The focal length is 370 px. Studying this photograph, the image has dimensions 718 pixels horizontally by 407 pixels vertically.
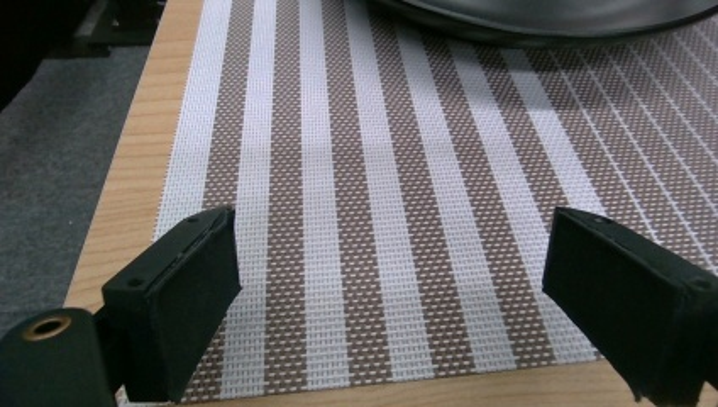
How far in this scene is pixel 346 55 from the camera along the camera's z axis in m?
0.17

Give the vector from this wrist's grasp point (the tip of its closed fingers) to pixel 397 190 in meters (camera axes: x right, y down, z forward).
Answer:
(0.004, -0.012, 0.015)

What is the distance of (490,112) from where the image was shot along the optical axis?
5.82 inches

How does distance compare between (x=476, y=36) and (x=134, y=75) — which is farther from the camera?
(x=134, y=75)

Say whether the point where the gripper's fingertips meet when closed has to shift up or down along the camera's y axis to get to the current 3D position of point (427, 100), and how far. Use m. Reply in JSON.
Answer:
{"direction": "up", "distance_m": 0.050}

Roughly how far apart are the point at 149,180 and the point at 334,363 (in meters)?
0.09

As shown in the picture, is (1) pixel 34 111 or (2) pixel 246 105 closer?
(2) pixel 246 105

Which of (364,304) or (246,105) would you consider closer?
(364,304)

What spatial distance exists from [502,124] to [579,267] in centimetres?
8.1

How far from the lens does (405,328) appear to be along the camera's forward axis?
0.343ft

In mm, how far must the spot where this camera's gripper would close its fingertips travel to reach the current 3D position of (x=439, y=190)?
27

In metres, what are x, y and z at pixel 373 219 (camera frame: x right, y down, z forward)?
(0.005, 0.005, 0.123)

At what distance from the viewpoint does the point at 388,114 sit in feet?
0.48

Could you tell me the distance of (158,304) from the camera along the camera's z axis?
6.0 cm

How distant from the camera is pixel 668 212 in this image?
0.12m

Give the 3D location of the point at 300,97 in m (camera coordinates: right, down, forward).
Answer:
(-0.024, -0.044, 0.152)

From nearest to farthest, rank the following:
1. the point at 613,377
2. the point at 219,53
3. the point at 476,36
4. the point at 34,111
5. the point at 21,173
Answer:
the point at 613,377 → the point at 476,36 → the point at 219,53 → the point at 21,173 → the point at 34,111

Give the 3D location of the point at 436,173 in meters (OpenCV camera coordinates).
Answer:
(0.028, -0.011, 0.133)

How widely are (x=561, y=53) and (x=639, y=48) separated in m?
0.04

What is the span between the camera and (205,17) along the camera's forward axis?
17.9cm

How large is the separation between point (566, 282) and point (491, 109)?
87mm

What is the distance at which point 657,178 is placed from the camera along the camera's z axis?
132mm

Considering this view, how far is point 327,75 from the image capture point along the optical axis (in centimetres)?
15.8

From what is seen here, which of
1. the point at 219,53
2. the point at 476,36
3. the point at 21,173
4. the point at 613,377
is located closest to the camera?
the point at 613,377

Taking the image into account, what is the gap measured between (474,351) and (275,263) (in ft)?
0.21

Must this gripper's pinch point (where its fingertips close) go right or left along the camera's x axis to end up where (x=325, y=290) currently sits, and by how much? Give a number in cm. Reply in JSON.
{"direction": "left", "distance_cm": 2.0}
